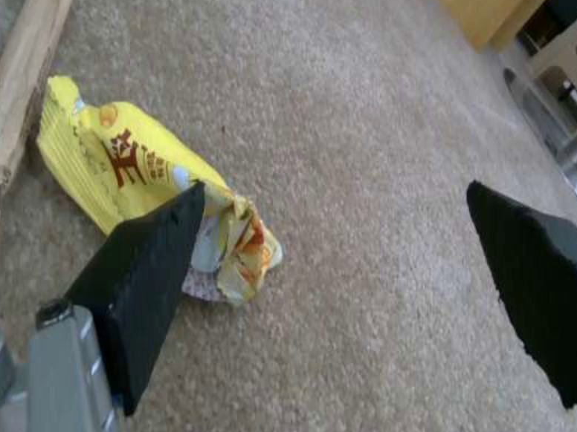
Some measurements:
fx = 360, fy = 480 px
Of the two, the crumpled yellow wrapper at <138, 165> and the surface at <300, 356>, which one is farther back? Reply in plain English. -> Between the surface at <300, 356> and the crumpled yellow wrapper at <138, 165>, the one that lies farther from the camera is the surface at <300, 356>.
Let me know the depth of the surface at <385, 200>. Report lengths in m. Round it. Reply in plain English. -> Relative to the camera, the surface at <385, 200> sits at a depth of 0.30 m.
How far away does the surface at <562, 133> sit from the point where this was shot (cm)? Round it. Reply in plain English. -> Along the camera's viewing axis, the surface at <562, 133> is 109 cm out.
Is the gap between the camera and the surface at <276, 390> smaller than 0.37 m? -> yes
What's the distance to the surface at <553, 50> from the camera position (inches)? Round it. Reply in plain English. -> The distance from the camera to the surface at <553, 50> is 53 in.
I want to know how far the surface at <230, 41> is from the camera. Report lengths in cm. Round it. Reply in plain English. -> Along the camera's viewing axis, the surface at <230, 41> is 27 cm out.
